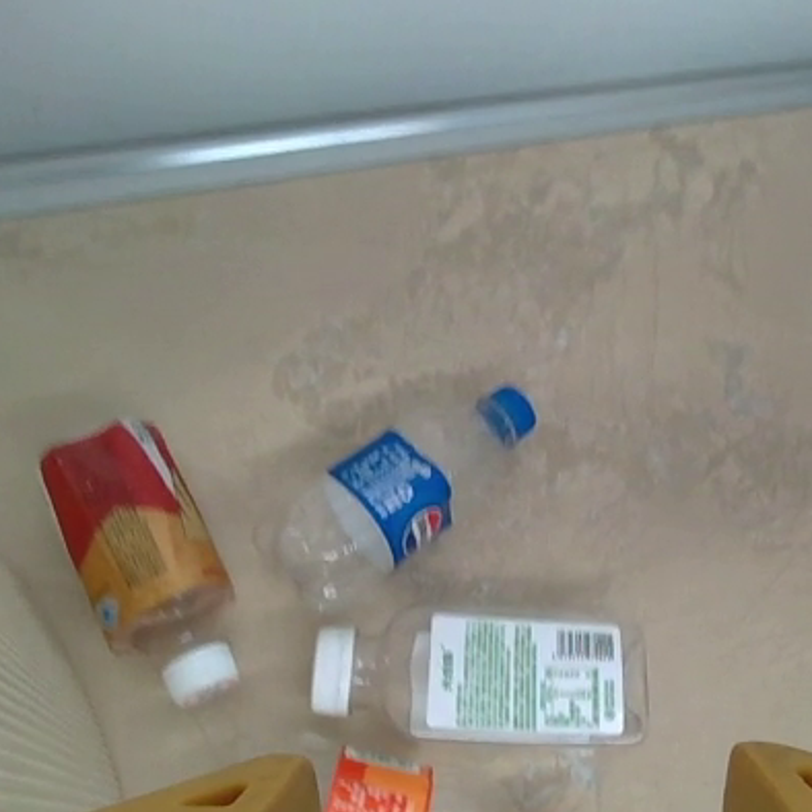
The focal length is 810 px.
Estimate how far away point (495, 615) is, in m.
0.389
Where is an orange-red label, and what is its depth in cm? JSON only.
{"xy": [378, 804], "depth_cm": 32.7}
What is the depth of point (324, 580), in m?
0.373
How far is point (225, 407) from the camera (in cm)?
44.5
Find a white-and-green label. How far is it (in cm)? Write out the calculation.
Pixel: (505, 674)
Opposite edges: (428, 671), (624, 680)
Apparent size = √((624 - 428)² + (680 - 671)²) = 196 px
Real size ≈ 9.3 cm
Depth = focal length · real size / apparent size = 810 · 9.3 / 196 = 38.4 cm
